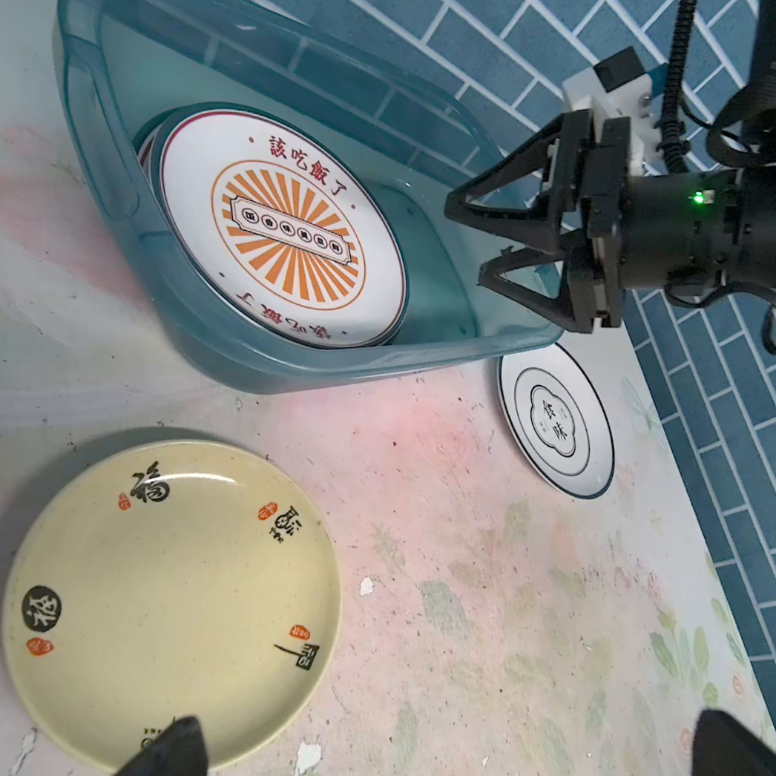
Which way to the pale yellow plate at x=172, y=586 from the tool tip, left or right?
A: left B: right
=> A
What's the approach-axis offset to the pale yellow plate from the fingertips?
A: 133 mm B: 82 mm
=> A
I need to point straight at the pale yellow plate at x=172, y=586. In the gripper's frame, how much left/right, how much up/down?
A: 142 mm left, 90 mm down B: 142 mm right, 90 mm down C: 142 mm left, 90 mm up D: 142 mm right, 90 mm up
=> A
